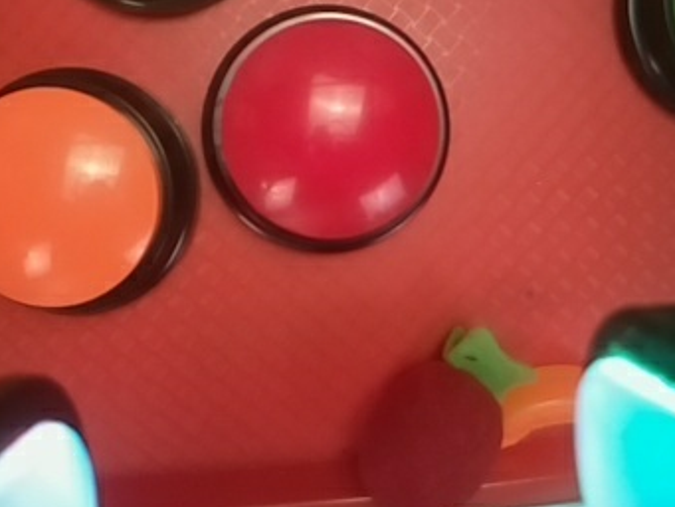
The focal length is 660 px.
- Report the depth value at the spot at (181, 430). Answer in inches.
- 9.9 inches
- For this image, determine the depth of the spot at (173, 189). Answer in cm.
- 21.7 centimetres
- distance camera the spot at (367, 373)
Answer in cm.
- 25.3 centimetres
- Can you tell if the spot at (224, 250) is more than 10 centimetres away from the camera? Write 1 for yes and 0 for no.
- 1
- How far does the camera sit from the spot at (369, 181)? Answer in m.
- 0.209 metres
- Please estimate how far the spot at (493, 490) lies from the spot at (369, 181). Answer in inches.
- 5.1 inches
